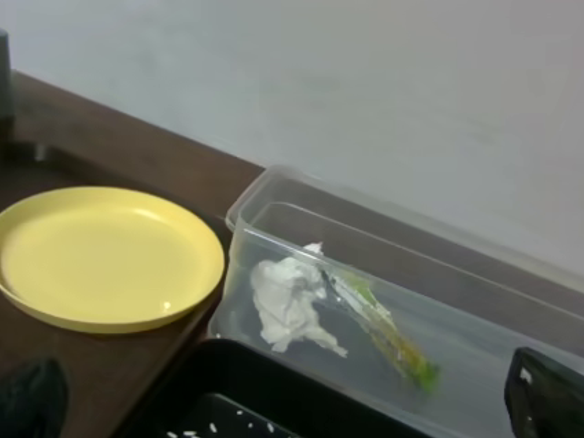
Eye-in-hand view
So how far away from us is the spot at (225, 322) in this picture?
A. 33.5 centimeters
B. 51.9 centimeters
A
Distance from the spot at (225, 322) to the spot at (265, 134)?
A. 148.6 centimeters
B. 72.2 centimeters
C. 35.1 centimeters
C
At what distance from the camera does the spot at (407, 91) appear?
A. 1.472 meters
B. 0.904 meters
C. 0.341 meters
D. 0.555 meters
D
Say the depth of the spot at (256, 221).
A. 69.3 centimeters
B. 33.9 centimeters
B
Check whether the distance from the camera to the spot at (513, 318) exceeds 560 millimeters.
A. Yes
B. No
B
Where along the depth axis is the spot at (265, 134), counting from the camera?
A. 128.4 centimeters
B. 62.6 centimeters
B
